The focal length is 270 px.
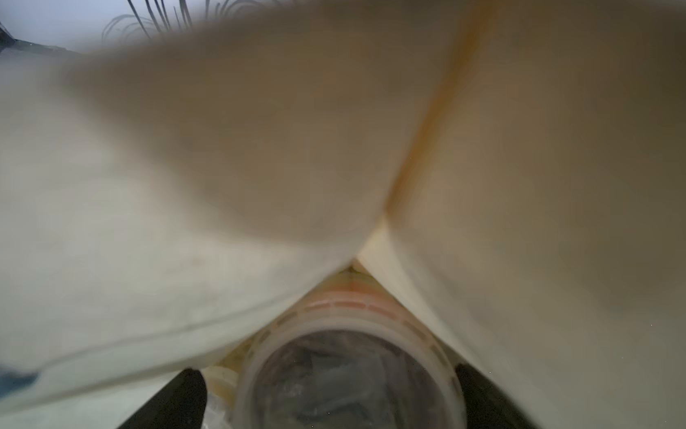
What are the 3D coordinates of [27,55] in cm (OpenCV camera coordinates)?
(-44.5, -20.8, 36.7)

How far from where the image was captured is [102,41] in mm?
364

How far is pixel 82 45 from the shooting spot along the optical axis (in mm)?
375

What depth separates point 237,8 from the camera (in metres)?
0.287

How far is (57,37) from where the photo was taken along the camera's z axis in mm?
376

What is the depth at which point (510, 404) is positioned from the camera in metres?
0.076

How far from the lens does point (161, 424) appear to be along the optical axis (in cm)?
6.6

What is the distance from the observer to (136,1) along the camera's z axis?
1.014 feet

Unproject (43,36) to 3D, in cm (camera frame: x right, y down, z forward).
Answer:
(-43.5, -24.0, 37.9)

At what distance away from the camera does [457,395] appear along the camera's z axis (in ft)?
0.303

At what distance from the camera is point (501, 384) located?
14.5 cm
